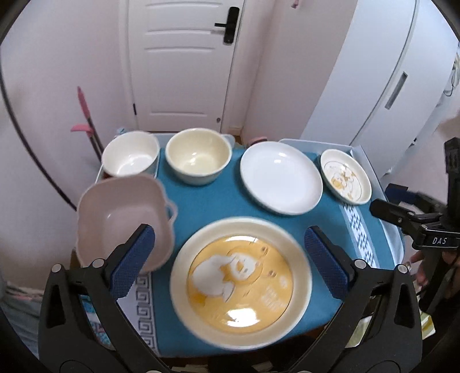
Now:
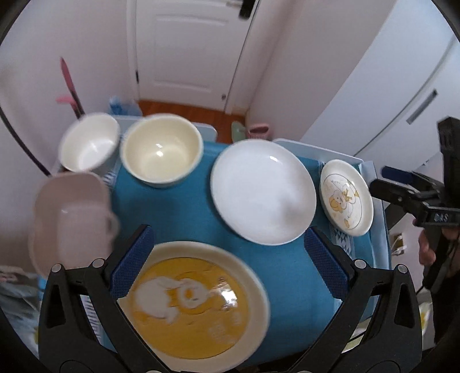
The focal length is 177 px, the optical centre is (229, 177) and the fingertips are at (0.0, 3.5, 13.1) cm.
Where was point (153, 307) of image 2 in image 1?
[209, 286]
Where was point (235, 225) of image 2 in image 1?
[267, 202]
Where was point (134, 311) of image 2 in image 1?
[191, 294]
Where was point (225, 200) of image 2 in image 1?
[254, 187]
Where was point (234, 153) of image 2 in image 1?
[253, 152]
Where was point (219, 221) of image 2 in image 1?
[252, 204]
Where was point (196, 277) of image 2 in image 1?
[243, 250]
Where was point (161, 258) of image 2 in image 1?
[210, 239]
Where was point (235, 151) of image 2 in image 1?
[253, 150]
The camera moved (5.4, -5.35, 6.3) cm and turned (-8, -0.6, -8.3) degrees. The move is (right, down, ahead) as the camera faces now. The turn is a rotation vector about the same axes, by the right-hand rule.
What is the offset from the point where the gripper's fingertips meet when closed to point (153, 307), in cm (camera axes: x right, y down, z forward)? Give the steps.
In image 1: (209, 286)
Lens distortion: too large to triangulate
Depth by eye ≈ 16.5 cm
Right of the camera ≈ -9.8 cm
Down from the camera ≈ 16.8 cm
Offset = (right, down, depth) - fingertips = (-9.8, 16.8, 16.5) - (0.0, 3.5, 13.1) = (-9.8, 13.3, 3.4) cm
Between the fingers? no
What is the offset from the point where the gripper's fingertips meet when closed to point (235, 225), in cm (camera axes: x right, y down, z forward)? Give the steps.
In image 1: (267, 202)
Lens distortion: small
Corrected for the turn = (267, 202) rotated by (8, 0.6, 8.3) degrees = (266, 183)
Shift in y = 183 - 225 = -42 px
Pixels from centre = 183 - 177 = 6 px
Depth = (focal length × move down - pixels from centre × move ahead) / shift = (177 × (-5.35) - 6 × 6.3) / (-42) = (-946.95 - 37.8) / (-42) = -984.75 / (-42) = 23.4 cm
Right of the camera ≈ 0.8 cm
Down from the camera ≈ 6.6 cm
Offset = (right, down, depth) - fingertips = (0.8, 6.6, 23.4) - (0.0, 3.5, 13.1) = (0.8, 3.1, 10.3) cm
Between the fingers? no
